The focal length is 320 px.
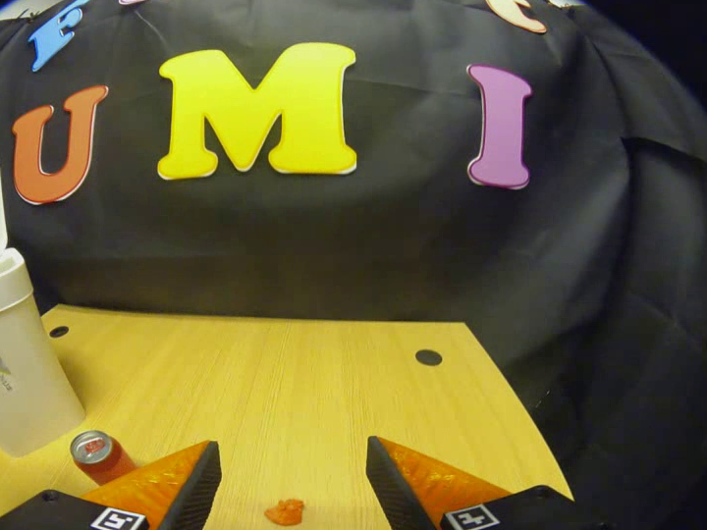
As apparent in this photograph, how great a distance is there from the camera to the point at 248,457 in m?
0.317

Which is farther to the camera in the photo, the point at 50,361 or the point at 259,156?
the point at 259,156

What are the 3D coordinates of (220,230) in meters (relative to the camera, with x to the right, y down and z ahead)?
(-0.245, -0.079, 0.551)

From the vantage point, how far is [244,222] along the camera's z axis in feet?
1.808

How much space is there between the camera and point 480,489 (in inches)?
3.19

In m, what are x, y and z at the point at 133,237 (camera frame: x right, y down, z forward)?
(-0.436, -0.079, 0.521)

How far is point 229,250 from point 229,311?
0.164m

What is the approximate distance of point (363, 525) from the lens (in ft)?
0.785

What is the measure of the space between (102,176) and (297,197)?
406 mm

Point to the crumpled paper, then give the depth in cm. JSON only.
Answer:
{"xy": [285, 511], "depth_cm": 24.1}

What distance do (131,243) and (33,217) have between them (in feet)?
1.036

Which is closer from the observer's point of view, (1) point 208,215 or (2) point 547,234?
(1) point 208,215

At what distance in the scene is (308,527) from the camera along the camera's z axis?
231 millimetres

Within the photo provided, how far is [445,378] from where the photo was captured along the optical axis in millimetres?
520

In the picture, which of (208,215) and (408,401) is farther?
(208,215)

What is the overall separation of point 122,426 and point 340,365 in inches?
15.27

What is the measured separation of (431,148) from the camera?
0.542 m

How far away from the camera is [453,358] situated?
0.578m
